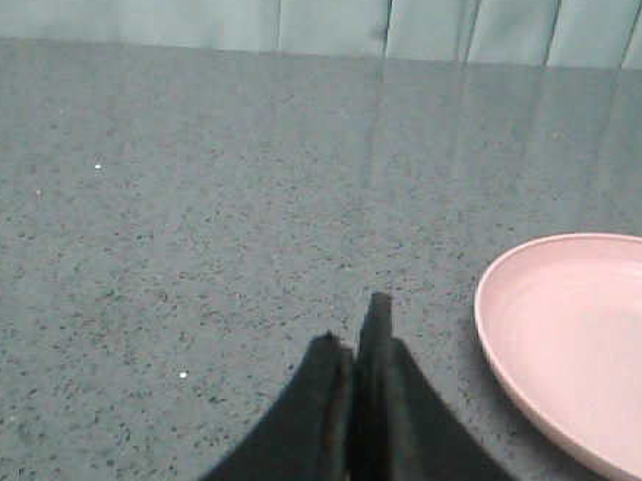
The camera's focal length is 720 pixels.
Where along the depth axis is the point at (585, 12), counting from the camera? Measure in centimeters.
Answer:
78.3 centimeters
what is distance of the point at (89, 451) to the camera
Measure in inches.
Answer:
11.9 inches
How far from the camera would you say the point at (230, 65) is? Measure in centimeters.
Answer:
72.5 centimeters
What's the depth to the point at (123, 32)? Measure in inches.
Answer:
29.5 inches
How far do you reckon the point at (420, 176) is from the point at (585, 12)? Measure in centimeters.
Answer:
38.6 centimeters
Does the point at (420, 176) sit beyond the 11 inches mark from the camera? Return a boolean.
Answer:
true
